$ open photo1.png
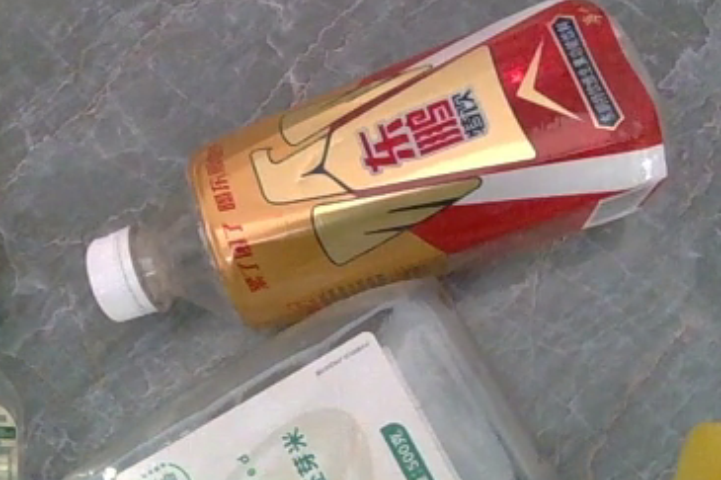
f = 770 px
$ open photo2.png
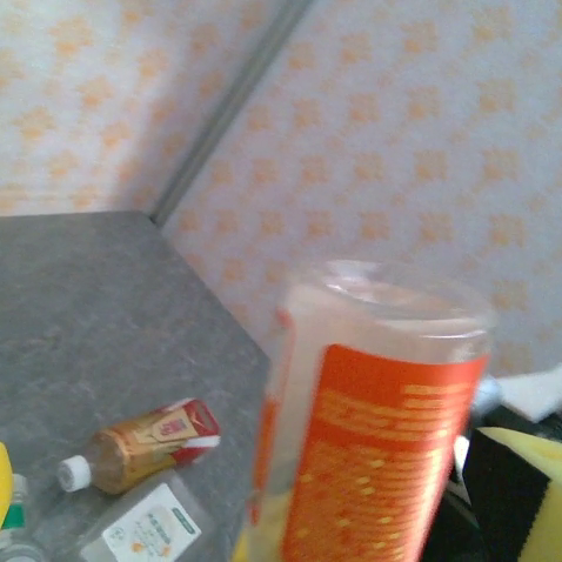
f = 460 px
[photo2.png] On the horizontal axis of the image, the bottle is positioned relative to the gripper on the left.
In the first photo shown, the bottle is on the right.
